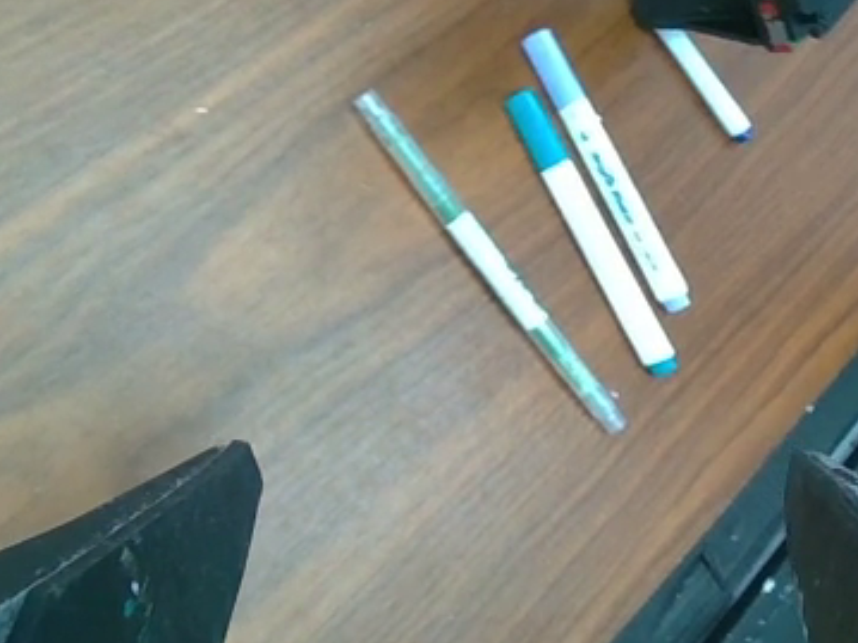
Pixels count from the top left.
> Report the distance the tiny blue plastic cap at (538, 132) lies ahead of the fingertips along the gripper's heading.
roughly 205 mm
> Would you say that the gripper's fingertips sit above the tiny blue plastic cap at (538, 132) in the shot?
no
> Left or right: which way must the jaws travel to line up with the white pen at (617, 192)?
right
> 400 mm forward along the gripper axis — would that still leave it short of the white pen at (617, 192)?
no
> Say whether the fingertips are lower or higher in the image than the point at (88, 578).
higher
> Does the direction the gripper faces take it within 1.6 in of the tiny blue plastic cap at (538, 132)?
no
